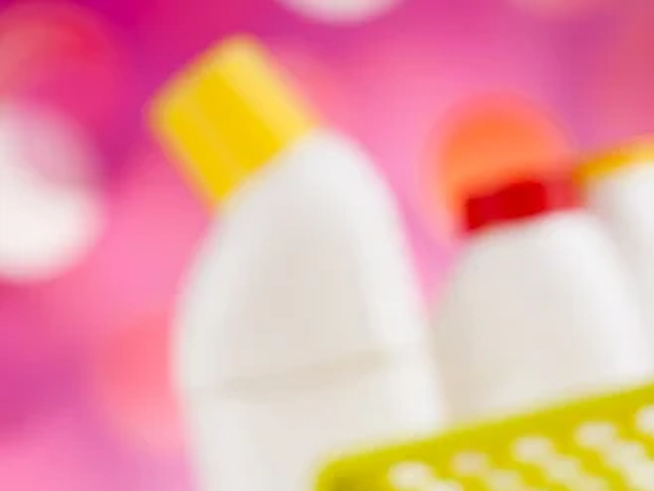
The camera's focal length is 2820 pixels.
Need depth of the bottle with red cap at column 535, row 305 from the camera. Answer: About 40.1in.
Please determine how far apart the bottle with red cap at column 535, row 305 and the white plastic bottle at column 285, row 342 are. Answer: About 3.7in.
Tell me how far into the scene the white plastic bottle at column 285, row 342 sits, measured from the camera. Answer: About 40.6in.
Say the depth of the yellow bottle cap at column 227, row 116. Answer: About 41.2in.
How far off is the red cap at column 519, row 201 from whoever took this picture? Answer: About 40.1in.
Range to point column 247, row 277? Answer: About 40.8in.
